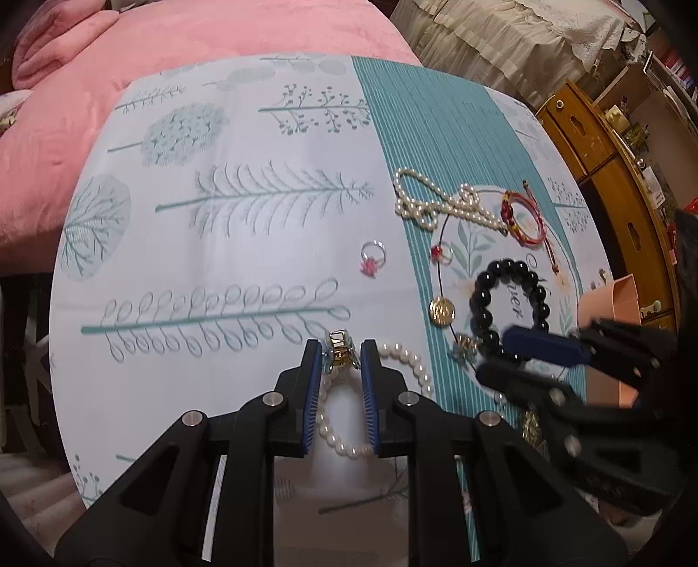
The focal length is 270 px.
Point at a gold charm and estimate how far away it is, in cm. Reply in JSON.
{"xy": [442, 312], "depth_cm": 17.1}
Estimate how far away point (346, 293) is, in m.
0.167
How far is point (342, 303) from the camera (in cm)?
16.4
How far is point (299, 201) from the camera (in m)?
0.182
